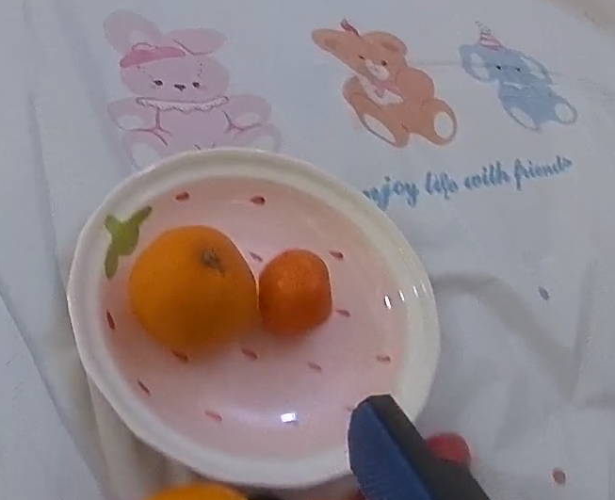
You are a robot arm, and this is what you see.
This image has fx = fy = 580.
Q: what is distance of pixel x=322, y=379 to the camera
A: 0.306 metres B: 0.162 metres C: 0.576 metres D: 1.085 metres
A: A
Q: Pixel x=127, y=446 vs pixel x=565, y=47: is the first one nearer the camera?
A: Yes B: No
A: A
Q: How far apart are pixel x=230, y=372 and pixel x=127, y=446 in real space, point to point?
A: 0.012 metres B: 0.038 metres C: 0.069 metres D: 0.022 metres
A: C
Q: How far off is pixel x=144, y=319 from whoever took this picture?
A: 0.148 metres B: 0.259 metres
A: B
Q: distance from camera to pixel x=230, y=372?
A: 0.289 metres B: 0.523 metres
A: A
